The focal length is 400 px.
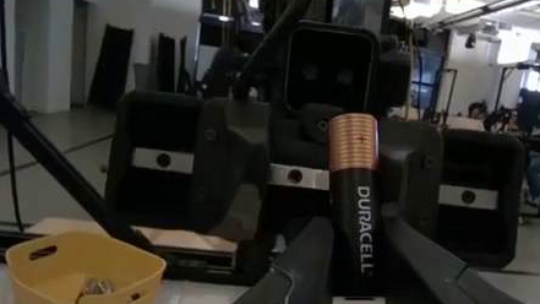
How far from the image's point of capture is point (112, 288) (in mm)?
504

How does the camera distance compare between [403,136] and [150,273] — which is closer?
[403,136]

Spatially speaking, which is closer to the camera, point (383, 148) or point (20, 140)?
point (383, 148)

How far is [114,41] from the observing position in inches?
234.75

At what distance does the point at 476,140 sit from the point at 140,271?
432 mm

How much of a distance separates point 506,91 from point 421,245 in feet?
19.488

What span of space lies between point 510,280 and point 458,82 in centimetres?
325.9

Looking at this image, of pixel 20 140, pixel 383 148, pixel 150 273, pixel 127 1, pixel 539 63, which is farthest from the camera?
pixel 127 1

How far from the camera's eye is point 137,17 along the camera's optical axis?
574.5 centimetres

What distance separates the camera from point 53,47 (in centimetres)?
557.5

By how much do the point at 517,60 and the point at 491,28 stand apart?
1.813 ft

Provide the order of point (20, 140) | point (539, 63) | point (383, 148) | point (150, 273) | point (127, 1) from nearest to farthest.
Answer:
point (383, 148) → point (150, 273) → point (20, 140) → point (539, 63) → point (127, 1)

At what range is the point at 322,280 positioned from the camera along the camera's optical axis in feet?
0.231

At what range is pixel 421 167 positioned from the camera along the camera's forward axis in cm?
16.1

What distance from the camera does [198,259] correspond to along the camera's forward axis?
1.941 ft

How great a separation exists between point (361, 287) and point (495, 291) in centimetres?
3.6

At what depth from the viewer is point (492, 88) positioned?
508.2cm

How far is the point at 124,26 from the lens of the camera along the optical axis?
19.041 ft

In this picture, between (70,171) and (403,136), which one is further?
(70,171)

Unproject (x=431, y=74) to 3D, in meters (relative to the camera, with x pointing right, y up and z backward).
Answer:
(2.199, 1.056, -5.226)

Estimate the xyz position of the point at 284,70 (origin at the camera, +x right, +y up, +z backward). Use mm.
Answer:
(8, 40, -201)

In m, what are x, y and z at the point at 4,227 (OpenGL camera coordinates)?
(-0.382, -0.110, -0.615)

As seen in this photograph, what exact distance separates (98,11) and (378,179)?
6.539 metres
